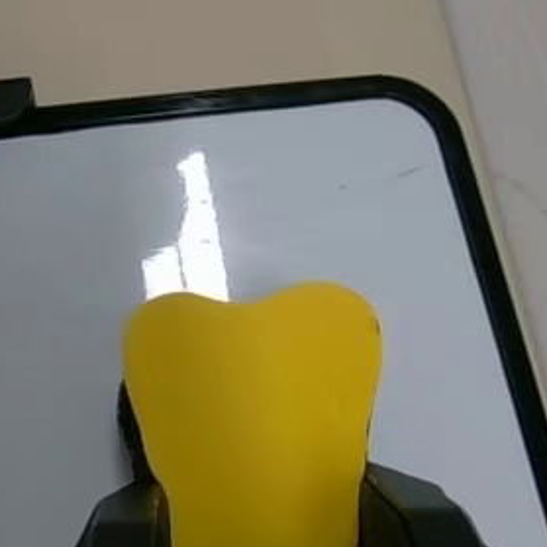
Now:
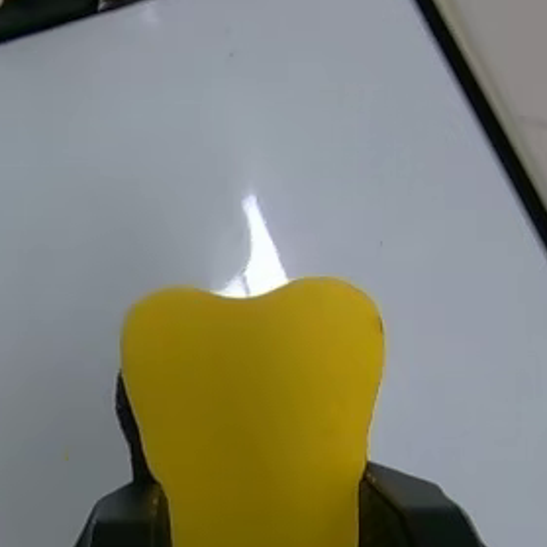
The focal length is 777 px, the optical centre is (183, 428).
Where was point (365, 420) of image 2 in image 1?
moved
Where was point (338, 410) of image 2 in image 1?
moved
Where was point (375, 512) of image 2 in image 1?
on the gripper
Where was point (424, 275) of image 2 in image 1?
out of view
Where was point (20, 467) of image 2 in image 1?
out of view
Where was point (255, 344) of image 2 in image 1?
moved
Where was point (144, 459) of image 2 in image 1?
on the gripper
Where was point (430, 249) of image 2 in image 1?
out of view
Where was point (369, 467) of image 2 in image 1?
on the gripper
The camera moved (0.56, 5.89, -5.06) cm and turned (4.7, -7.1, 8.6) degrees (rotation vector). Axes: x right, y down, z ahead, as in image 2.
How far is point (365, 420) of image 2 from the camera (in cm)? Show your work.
Match in image 1: it moved, so can't triangulate
Depth by eye ≈ 9.3 cm
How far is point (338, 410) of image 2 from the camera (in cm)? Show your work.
Match in image 1: it moved, so can't triangulate
Depth by eye ≈ 9.4 cm
